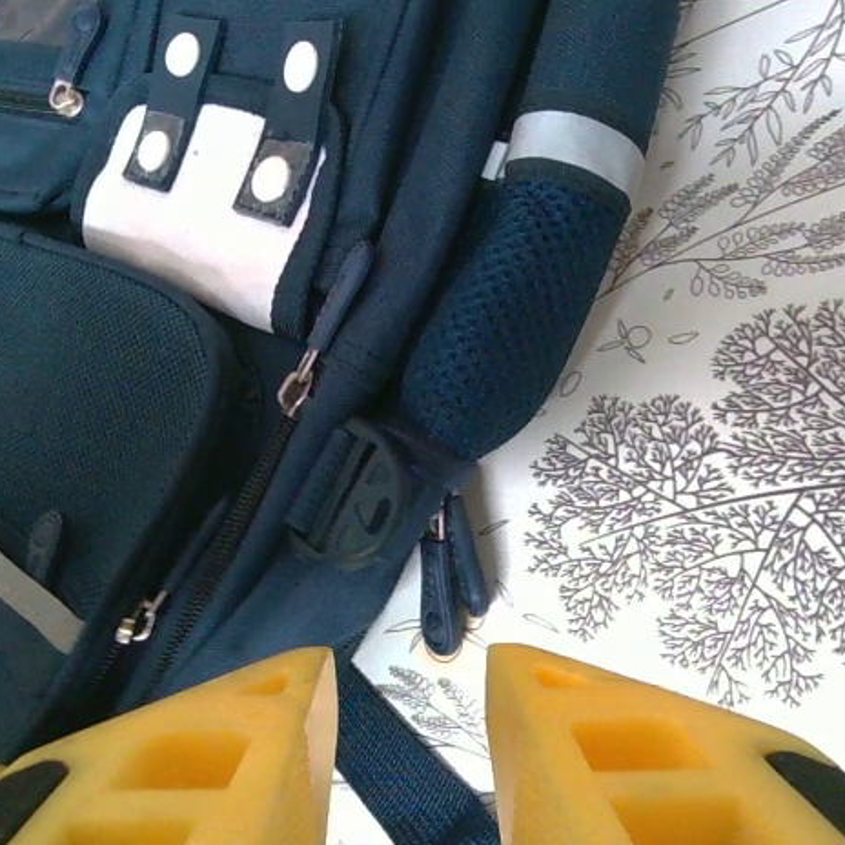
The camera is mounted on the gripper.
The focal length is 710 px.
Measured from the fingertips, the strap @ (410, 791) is 11.1 cm away.
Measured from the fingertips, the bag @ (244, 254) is 14.2 cm away.
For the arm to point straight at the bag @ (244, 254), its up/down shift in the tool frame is 2.6 cm up.
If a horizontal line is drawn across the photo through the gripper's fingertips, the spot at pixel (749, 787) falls below it.
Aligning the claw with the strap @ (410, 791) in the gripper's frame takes 0.1 cm to the right and 9.7 cm down.
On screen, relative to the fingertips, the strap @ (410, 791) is lower.
